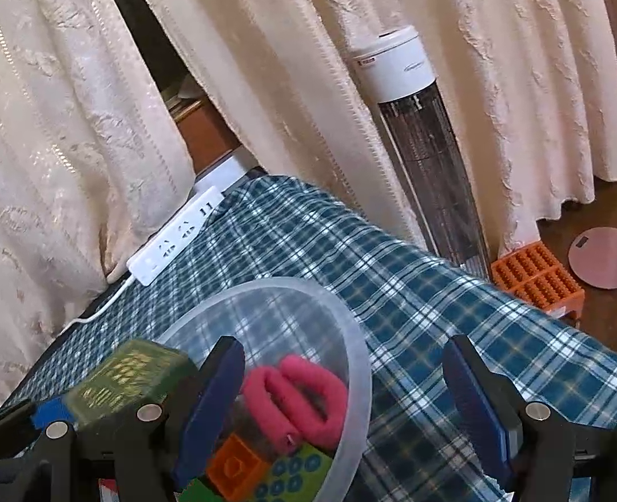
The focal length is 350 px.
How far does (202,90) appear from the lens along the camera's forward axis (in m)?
0.546

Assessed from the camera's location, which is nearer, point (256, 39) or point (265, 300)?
point (265, 300)

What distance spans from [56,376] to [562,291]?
1.170 metres

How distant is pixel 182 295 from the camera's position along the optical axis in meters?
0.404

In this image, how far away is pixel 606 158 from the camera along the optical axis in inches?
34.71

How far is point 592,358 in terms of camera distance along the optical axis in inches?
4.82

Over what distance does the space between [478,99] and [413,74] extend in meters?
0.271

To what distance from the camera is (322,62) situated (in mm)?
435

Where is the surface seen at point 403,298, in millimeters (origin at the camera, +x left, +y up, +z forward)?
(-62, -31, 224)

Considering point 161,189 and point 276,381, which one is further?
point 161,189

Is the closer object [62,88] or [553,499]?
[553,499]

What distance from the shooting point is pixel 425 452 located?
0.469ft

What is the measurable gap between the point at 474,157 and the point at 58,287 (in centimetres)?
93.1

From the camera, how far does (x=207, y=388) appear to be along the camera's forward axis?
0.087m

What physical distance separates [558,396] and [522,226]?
890mm

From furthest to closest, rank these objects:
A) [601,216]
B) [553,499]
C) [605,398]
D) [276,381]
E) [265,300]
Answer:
[601,216] → [265,300] → [276,381] → [605,398] → [553,499]

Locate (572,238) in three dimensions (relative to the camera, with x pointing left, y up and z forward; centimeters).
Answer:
(-89.2, 4.0, 95.4)

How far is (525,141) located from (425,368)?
0.883m

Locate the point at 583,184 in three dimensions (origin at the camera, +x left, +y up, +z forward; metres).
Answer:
(-0.923, 0.227, 0.912)

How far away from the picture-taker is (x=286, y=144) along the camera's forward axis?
598mm

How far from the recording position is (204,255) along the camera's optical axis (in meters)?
0.460

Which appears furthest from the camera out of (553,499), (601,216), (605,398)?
(601,216)

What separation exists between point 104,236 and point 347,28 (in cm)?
54.3
